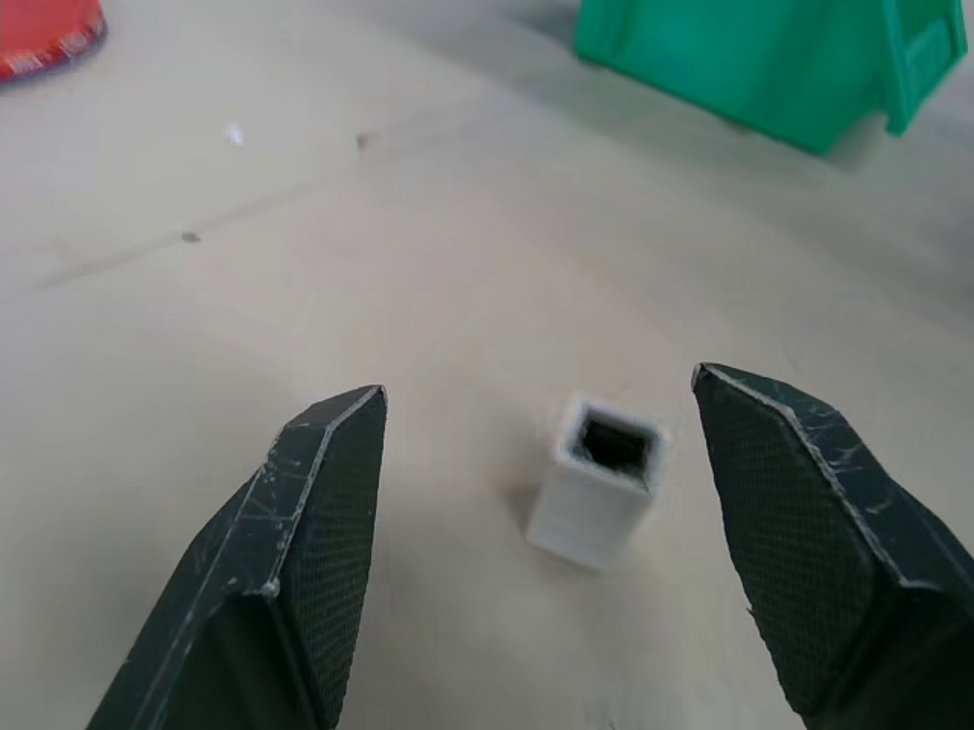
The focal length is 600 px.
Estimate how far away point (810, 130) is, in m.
0.265
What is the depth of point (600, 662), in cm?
11.3
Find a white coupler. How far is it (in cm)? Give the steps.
Position in the image: (600, 484)
Opposite edges: (549, 470), (650, 505)
Size in the image = √((650 - 549)² + (505 - 470)²) = 107 px
Real size ≈ 1.9 cm
Distance = focal length · real size / size in the image = 600 · 1.9 / 107 = 10.7 cm
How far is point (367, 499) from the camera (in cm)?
8.9
